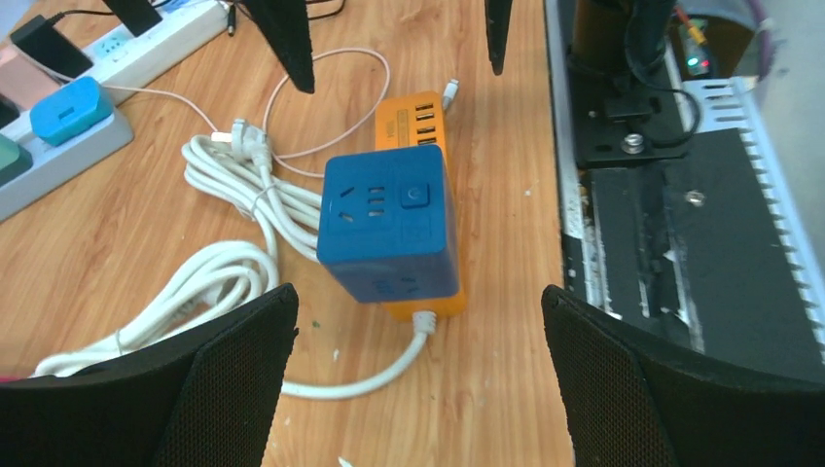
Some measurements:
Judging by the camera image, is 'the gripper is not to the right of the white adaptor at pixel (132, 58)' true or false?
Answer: false
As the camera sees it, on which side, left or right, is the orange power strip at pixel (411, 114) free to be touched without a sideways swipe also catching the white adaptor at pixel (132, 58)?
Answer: right
